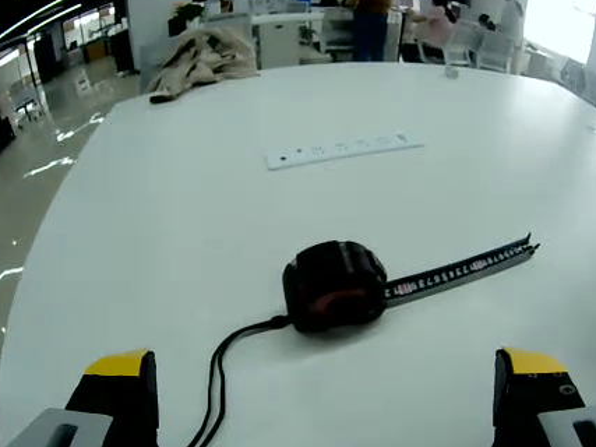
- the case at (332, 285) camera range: 0.22m
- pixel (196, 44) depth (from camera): 0.91m
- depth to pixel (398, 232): 0.35m
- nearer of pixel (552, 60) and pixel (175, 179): pixel (175, 179)
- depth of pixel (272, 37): 2.56m
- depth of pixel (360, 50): 2.67m
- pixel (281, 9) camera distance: 4.26m
